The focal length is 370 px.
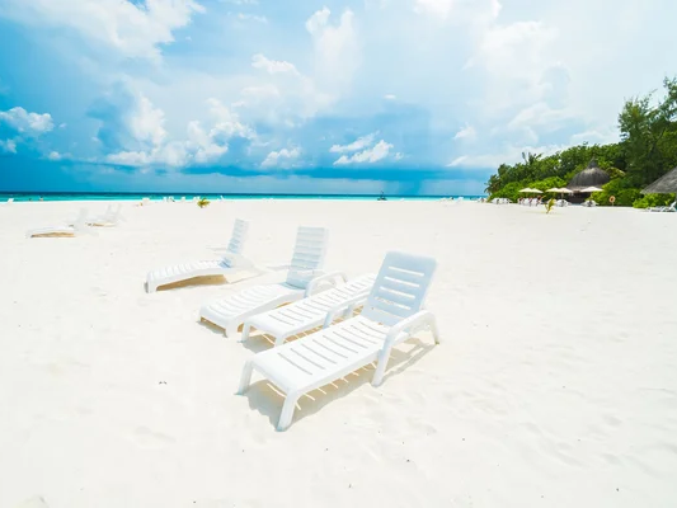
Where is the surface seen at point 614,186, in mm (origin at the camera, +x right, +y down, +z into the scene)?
(24956, -6153, 33393)

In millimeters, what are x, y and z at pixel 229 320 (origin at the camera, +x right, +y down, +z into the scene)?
(-1256, 767, 4293)

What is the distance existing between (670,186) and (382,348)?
102 ft

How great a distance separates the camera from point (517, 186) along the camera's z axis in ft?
160

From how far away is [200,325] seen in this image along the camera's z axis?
4646mm

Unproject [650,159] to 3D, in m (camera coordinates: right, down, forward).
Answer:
(27.66, -8.38, 32.61)

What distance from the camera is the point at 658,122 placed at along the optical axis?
32.9 m

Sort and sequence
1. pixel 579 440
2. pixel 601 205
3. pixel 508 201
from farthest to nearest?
pixel 508 201 > pixel 601 205 > pixel 579 440

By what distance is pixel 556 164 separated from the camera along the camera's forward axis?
53.1 m

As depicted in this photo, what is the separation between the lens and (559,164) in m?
53.0

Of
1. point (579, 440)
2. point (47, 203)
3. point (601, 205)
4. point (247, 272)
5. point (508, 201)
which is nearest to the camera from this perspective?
point (579, 440)

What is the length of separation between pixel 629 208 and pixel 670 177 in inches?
119

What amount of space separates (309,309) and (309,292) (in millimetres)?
566

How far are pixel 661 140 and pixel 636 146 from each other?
1687 millimetres

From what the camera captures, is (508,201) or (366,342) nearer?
(366,342)

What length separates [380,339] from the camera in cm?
360

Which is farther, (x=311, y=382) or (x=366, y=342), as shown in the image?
(x=366, y=342)

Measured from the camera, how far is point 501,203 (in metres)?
41.7

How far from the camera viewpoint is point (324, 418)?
293cm

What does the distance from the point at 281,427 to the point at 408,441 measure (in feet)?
3.04

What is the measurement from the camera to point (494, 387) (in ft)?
10.8

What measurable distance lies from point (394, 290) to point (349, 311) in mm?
597

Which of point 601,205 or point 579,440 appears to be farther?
point 601,205
